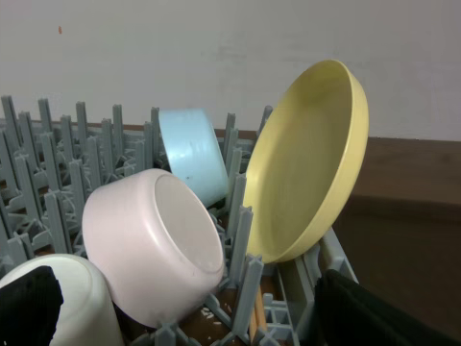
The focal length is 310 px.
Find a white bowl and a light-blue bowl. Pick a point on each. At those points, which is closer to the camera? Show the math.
White bowl: at (150, 234), depth: about 19.0 cm
Light-blue bowl: at (186, 128), depth: about 30.5 cm
Depths: 19.0 < 30.5
Closer: white bowl
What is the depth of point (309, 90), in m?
0.30
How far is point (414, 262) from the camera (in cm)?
33.7
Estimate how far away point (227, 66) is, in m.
0.56
